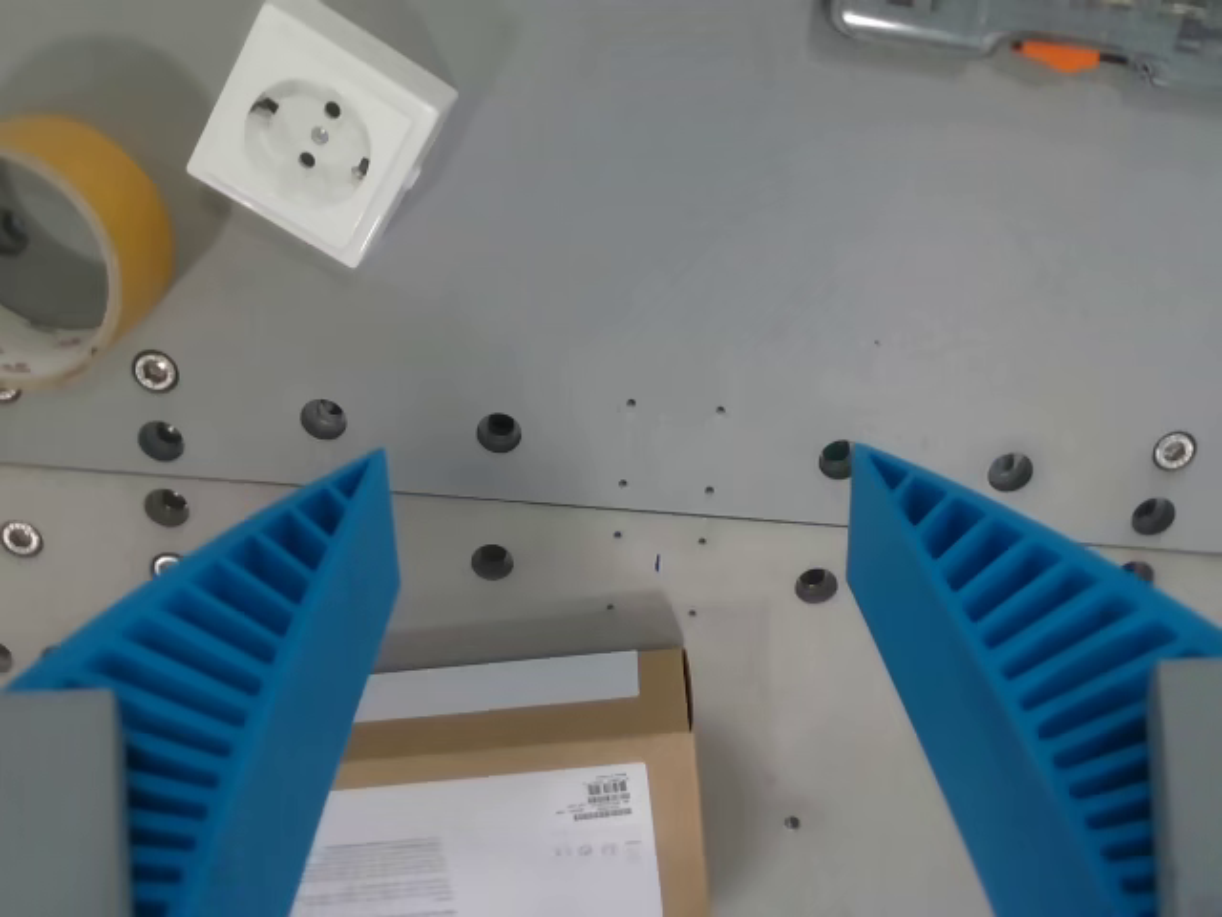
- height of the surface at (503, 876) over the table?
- Around 6.4 cm
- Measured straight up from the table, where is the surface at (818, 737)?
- Around 0.0 cm
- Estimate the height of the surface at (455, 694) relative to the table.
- Around 2.5 cm
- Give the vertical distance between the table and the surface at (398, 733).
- Around 4.7 cm
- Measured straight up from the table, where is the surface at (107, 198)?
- Around 3.7 cm
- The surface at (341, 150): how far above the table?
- Around 3.2 cm
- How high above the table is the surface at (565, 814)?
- Around 6.4 cm
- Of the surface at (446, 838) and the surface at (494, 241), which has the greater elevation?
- The surface at (446, 838)
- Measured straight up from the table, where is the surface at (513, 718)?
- Around 4.4 cm
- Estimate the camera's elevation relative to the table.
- Around 42.9 cm
